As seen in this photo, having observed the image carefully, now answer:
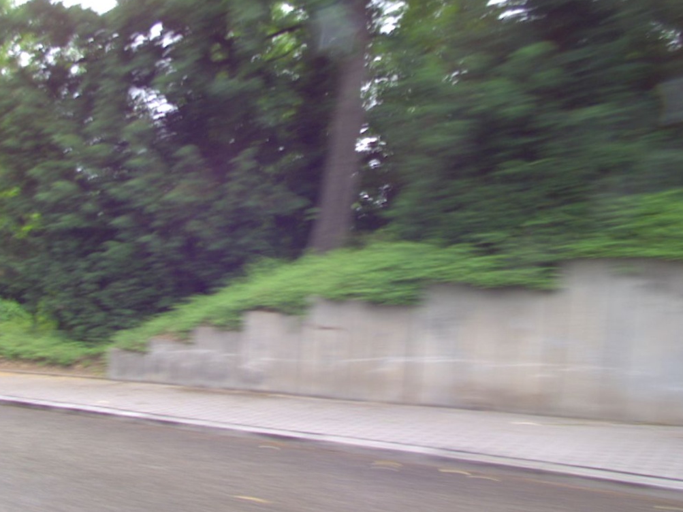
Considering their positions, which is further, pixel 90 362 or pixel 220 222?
pixel 90 362

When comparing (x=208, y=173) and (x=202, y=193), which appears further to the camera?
(x=208, y=173)

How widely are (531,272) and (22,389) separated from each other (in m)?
7.87

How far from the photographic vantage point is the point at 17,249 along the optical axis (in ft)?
46.3

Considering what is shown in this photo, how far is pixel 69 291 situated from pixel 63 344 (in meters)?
1.10

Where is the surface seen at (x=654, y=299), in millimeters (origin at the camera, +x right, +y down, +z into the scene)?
(3034, 438, 7284)

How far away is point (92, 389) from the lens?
1037 centimetres

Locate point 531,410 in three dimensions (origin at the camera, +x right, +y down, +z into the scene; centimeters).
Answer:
(204, 165, 777)

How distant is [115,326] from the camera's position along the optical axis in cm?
1231

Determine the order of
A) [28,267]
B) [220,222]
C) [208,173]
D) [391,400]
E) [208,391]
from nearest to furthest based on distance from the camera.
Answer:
[391,400] → [208,391] → [220,222] → [208,173] → [28,267]

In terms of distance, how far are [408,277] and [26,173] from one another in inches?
352

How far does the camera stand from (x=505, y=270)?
796 cm

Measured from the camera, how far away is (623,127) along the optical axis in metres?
7.81

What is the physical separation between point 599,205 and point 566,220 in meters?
0.34

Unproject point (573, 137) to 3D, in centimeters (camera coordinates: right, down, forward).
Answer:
(237, -118, 766)

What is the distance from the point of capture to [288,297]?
9.55 metres

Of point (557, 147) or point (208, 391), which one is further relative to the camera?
point (208, 391)

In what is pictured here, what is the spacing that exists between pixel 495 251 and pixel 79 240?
7.98m

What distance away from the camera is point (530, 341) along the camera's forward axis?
7.85 meters

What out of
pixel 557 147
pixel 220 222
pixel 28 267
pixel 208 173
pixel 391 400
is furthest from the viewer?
pixel 28 267

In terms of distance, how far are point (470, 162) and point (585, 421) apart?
138 inches

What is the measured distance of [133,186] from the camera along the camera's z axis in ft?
38.3

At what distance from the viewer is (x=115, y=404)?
8.58 metres
